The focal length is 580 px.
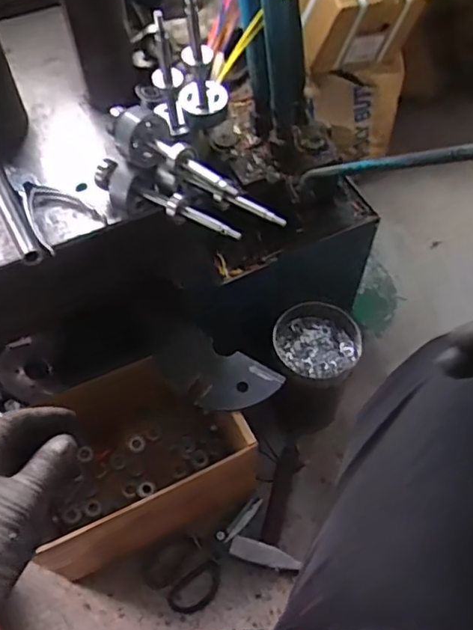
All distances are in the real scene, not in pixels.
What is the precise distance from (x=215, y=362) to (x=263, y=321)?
3.64 inches

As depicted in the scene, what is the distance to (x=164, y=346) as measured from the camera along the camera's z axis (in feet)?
2.707

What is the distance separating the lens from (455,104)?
1.604 m

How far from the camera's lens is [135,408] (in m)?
0.957

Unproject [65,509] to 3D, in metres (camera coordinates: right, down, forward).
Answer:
(-0.258, 0.296, 0.868)

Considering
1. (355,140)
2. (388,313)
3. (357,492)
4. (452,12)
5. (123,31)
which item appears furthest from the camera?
(452,12)

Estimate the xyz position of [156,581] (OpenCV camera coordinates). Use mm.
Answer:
(-123, 411, 863)

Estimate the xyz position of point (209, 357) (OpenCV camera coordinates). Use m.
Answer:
(-0.037, 0.061, 0.810)

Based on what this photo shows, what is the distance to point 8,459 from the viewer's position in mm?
421

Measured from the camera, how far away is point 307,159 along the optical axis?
32.30 inches

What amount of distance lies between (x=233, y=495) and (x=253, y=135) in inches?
20.66

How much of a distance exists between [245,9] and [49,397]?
24.61 inches

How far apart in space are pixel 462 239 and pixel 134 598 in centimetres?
98.3

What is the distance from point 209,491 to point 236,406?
0.527 ft

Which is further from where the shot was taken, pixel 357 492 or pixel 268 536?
pixel 268 536

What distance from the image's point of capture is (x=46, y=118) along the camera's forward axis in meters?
0.724

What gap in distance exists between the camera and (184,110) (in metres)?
0.683

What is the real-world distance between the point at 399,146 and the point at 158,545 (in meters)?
1.205

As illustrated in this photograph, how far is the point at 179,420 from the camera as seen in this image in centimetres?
94.1

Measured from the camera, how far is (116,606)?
830mm

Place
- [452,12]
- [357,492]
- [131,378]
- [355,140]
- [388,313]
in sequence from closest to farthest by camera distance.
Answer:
1. [357,492]
2. [131,378]
3. [388,313]
4. [355,140]
5. [452,12]
